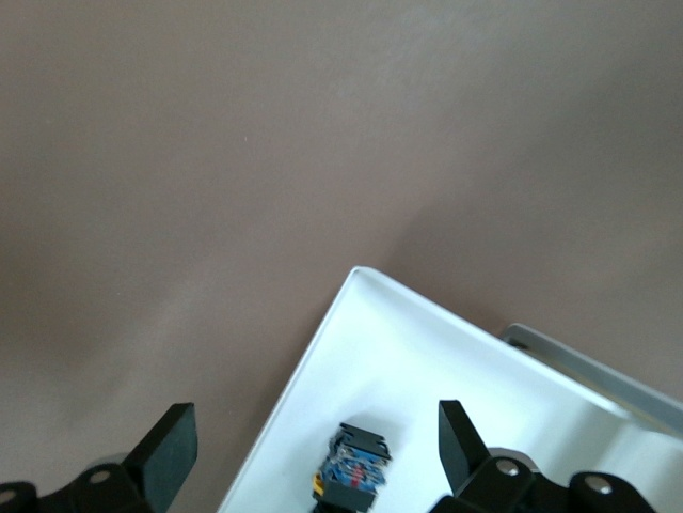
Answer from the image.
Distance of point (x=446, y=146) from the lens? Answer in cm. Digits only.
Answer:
33.9
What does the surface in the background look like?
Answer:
It is a plain, smooth, brownish-grey surface with soft shadows.
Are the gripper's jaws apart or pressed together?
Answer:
Apart
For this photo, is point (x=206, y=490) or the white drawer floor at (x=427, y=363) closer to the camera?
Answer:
white drawer floor at (x=427, y=363)
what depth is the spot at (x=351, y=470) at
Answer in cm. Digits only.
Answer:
25.3
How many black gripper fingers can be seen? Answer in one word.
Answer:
Two
